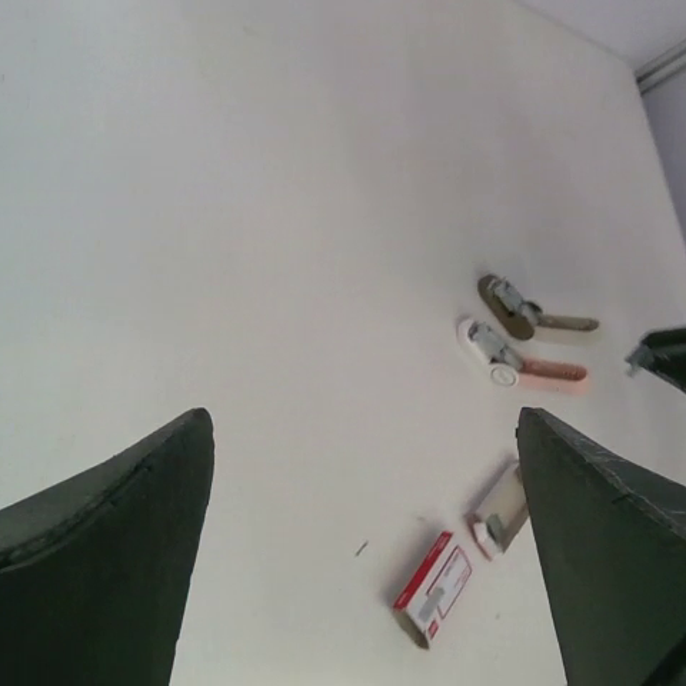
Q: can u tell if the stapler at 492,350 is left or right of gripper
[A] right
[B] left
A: [A]
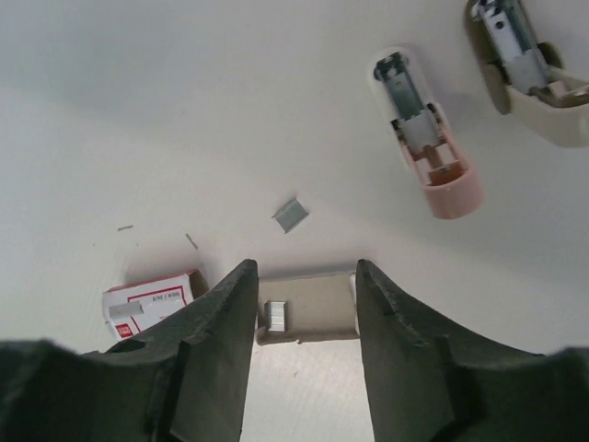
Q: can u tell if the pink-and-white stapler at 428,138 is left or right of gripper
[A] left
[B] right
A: [B]
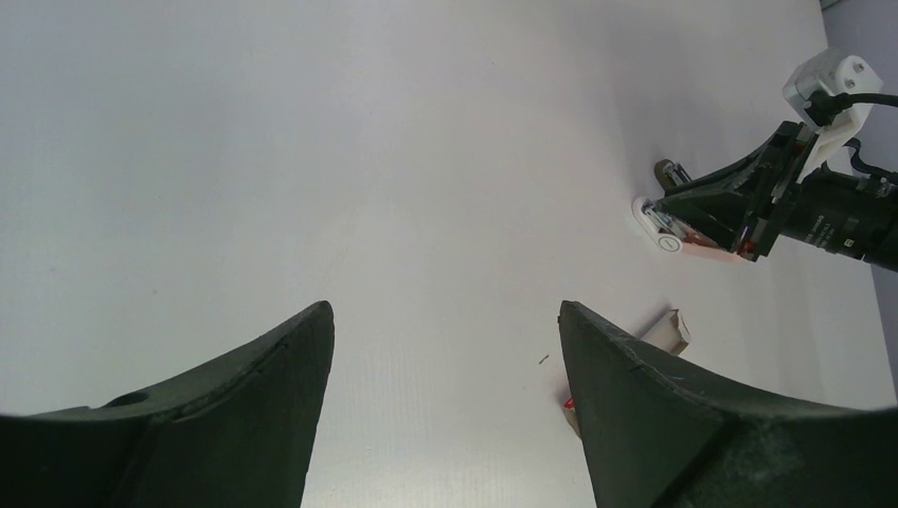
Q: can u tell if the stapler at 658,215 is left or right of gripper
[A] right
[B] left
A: [A]
